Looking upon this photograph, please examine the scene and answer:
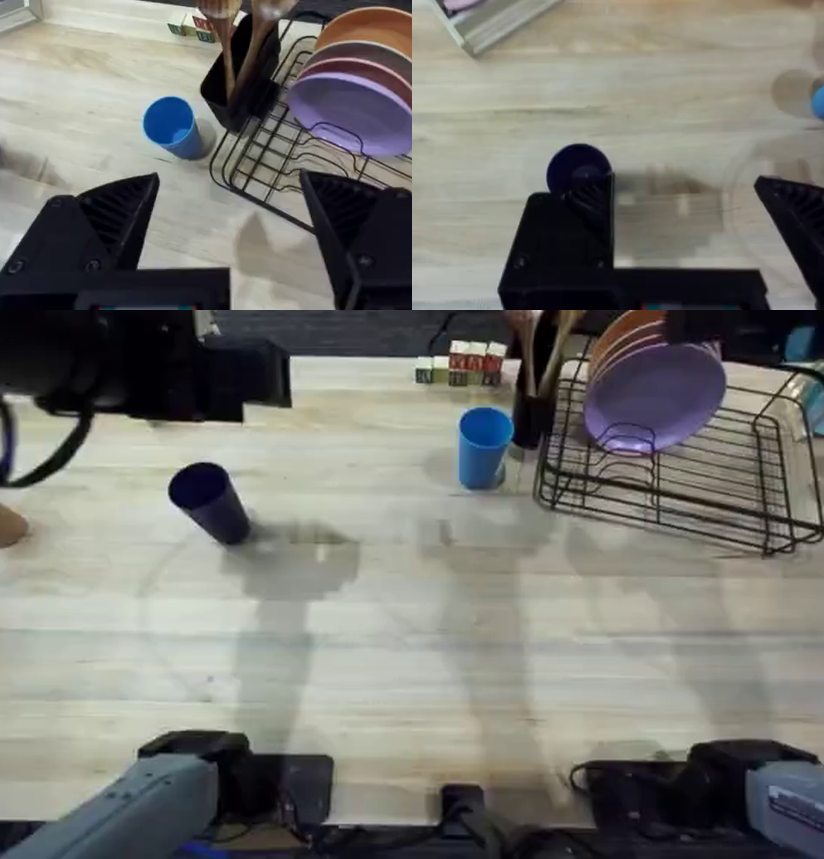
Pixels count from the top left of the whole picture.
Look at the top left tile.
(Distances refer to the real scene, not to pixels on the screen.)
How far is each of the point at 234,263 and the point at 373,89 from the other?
308 mm

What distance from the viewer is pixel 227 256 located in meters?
0.481

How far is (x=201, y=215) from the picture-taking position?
507mm

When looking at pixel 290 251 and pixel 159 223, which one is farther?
pixel 159 223

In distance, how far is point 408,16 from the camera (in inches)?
14.31

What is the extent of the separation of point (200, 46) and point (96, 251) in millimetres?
536

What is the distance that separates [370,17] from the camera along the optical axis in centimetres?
39.8

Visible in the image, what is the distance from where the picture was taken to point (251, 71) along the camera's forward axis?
0.433m

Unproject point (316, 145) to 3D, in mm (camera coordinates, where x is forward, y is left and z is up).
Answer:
(503, -182, 16)

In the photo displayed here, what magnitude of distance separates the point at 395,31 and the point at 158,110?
346 millimetres

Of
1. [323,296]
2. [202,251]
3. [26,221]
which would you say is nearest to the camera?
[323,296]

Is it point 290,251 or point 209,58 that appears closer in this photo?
point 290,251

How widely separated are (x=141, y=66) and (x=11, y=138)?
281mm

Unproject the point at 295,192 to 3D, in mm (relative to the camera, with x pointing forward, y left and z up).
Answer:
(487, -141, -59)

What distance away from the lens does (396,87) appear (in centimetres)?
34.4

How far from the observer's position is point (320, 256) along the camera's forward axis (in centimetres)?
45.5

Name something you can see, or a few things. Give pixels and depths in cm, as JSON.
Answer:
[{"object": "light blue cup", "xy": [172, 126], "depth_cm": 53.6}, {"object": "rack", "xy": [321, 158], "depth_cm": 48.8}, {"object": "black utensil holder", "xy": [242, 70], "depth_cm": 43.3}]

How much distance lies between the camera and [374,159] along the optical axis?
475 millimetres
